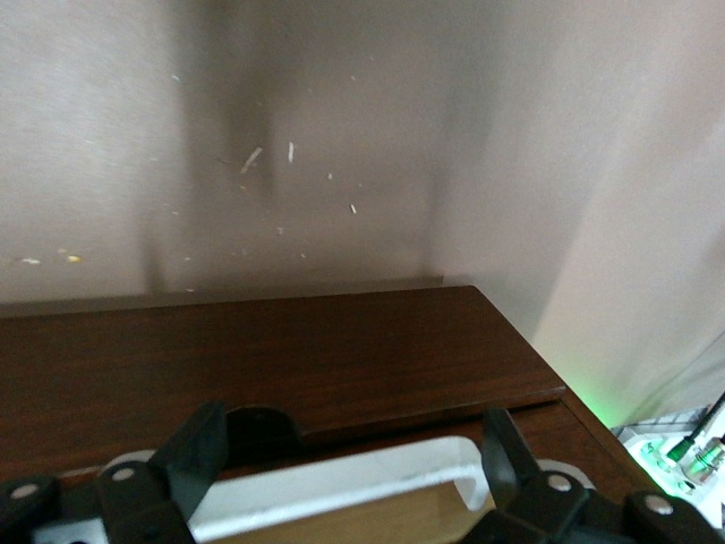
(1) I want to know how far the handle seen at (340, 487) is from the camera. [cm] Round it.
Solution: 13 cm
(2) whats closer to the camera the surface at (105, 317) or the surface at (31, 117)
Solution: the surface at (31, 117)
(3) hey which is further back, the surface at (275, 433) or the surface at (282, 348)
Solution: the surface at (282, 348)
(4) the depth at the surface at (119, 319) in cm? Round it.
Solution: 23 cm
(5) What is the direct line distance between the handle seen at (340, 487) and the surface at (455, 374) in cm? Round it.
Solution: 10 cm
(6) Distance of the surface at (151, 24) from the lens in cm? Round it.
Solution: 19 cm
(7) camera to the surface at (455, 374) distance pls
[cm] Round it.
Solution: 22 cm
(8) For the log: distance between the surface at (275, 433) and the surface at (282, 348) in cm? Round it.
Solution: 6 cm
